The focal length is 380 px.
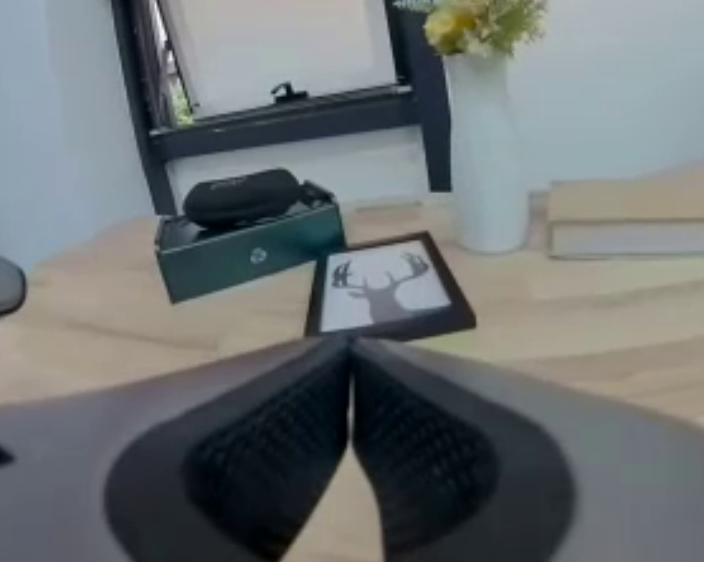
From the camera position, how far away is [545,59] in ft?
2.478

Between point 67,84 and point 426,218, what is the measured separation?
3.209ft

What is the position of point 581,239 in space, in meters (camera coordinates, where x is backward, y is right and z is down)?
(-0.370, 0.241, -0.033)

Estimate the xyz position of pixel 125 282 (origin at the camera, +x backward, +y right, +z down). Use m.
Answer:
(-0.542, -0.337, 0.017)

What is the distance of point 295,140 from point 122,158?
53.6 centimetres

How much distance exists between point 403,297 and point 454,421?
0.307 metres

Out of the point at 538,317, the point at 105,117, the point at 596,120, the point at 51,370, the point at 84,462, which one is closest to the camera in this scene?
the point at 84,462

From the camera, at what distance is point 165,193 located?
3.799 ft

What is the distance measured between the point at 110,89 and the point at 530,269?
1.171 meters

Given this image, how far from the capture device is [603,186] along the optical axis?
42.1 centimetres

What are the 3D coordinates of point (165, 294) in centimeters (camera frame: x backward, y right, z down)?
(-49.0, -24.2, 2.7)

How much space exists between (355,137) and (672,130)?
2.808 ft

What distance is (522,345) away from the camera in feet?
0.977

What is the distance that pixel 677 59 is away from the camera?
665 mm

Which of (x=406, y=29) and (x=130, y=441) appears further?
(x=406, y=29)

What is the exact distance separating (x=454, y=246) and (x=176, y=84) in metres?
1.138

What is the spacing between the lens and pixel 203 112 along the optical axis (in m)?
1.175

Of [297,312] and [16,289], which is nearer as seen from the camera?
[16,289]

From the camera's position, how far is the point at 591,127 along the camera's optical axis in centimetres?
80.8

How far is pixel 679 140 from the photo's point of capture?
766mm

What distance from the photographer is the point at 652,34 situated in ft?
2.143

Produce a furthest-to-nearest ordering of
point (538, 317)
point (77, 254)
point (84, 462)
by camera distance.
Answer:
point (77, 254) → point (538, 317) → point (84, 462)

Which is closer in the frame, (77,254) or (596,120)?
(77,254)
